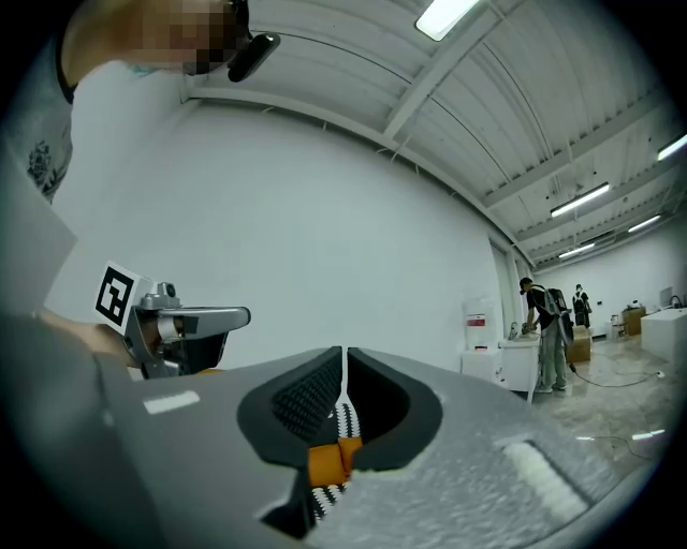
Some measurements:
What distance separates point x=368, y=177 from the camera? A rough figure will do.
125 cm
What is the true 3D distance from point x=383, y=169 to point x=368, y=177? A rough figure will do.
26 cm
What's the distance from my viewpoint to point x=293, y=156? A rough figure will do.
103 cm
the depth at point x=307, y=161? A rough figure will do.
107 cm
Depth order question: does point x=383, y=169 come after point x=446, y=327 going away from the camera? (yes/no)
Yes
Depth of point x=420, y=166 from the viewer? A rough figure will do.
159 cm
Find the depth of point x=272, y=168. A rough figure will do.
94 cm
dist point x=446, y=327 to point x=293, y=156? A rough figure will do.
177 cm
